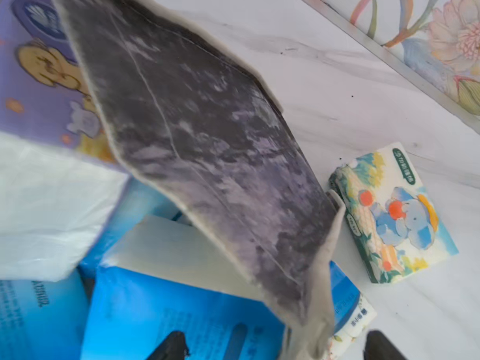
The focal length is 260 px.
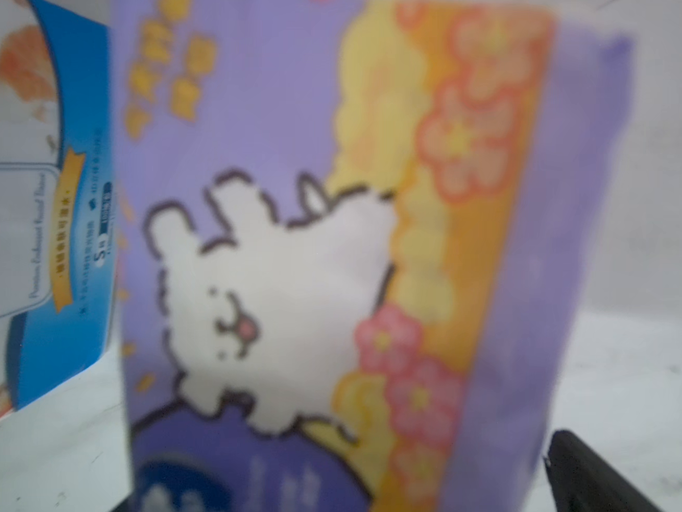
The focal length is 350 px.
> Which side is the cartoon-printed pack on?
left
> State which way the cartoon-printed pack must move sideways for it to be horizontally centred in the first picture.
left
